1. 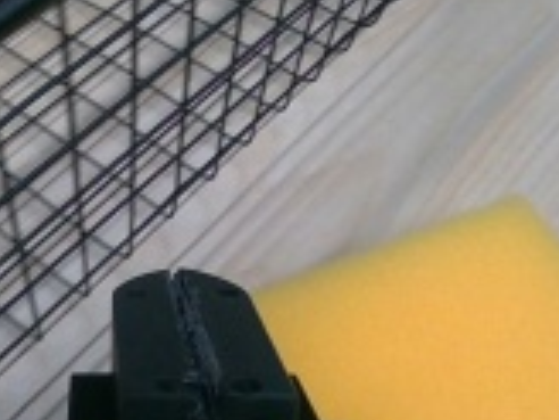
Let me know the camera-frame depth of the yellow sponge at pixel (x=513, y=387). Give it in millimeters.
151

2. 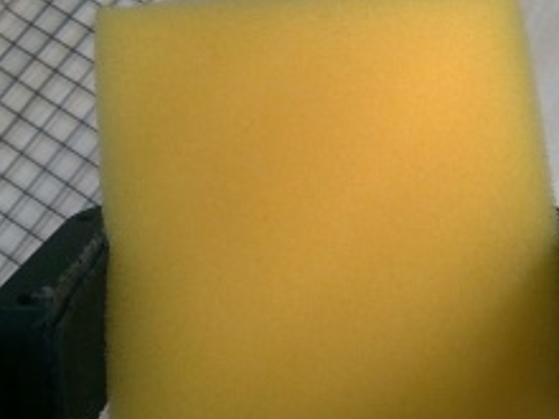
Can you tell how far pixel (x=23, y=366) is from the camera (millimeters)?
66

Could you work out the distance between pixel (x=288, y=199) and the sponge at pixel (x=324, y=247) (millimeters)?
9

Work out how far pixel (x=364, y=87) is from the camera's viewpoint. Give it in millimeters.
85

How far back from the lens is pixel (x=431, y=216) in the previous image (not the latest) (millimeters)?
173

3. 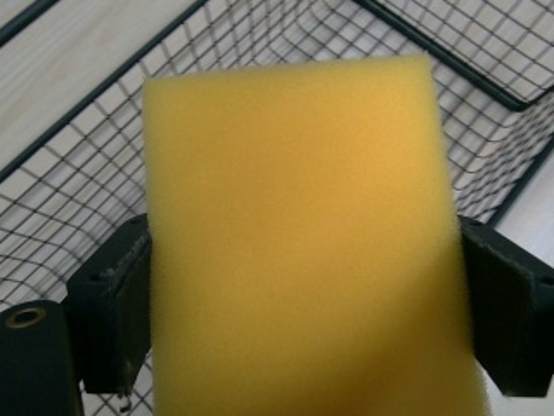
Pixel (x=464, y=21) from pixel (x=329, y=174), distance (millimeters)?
226

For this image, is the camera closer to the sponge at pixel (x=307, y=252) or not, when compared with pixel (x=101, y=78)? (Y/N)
Y.

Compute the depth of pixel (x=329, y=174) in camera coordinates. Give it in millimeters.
84

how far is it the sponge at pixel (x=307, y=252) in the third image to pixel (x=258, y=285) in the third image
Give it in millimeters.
13

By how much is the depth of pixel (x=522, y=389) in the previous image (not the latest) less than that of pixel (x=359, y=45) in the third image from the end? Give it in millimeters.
120

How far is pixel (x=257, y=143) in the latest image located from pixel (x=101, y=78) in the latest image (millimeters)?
195

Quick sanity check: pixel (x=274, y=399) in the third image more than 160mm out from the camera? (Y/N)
N.

